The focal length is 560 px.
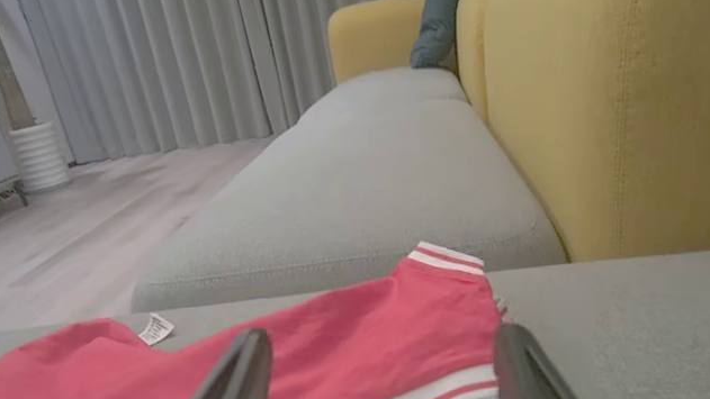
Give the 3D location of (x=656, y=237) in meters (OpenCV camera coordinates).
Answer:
(0.310, 0.038, 0.560)

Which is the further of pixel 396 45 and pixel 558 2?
pixel 396 45

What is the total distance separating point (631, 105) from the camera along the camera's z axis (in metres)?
0.537

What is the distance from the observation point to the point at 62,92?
4185 millimetres

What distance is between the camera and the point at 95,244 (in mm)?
2177

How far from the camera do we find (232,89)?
4.025m

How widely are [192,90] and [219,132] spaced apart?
32.1 centimetres

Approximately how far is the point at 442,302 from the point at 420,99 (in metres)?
1.443

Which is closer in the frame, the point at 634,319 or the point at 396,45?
the point at 634,319

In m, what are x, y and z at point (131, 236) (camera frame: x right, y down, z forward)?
(-0.865, 0.147, 2.181)

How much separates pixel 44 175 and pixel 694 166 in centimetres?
366.3

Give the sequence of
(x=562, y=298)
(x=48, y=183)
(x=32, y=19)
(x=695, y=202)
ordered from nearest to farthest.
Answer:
(x=562, y=298) → (x=695, y=202) → (x=48, y=183) → (x=32, y=19)

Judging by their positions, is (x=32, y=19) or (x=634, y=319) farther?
(x=32, y=19)

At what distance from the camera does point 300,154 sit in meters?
1.144

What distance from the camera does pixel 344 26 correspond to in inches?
116.00

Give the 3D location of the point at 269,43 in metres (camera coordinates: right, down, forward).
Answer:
(-0.558, -1.008, 3.908)

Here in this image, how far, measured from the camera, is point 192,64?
4007 mm

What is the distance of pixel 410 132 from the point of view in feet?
3.891

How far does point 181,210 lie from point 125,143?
6.845 feet

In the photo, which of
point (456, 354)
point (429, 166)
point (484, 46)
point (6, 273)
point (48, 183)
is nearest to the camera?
point (456, 354)

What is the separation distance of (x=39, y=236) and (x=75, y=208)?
396 millimetres

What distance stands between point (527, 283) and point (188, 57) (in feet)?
12.846

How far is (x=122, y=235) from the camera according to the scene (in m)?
2.236
